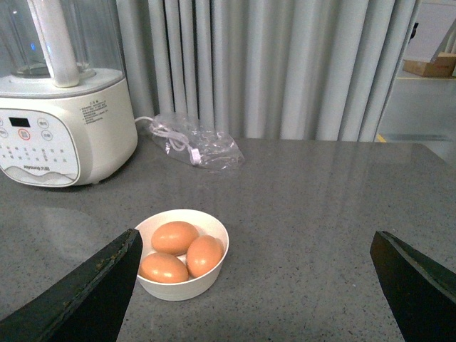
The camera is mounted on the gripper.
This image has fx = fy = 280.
the egg seen at (x=204, y=253) forward offset from fingertips along the approach axis:
6 in
fingertip centering move for the egg seen at (x=204, y=253):
left: 1 in, down: 6 in
gap fingertips the bowl seen at (x=206, y=224):
11 in
